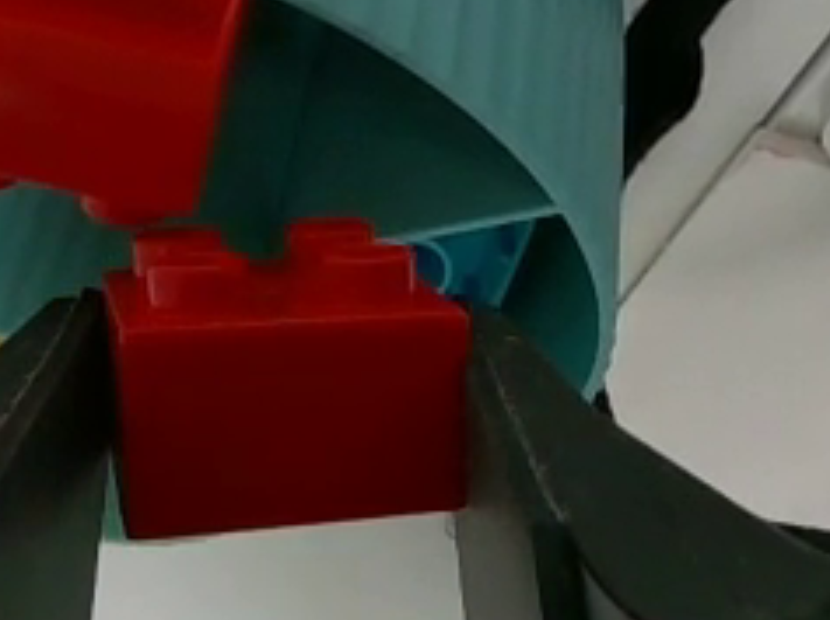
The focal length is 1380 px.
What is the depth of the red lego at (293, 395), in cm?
13.6
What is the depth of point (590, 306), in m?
0.193
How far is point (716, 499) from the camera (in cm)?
9.0
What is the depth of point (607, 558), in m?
0.078
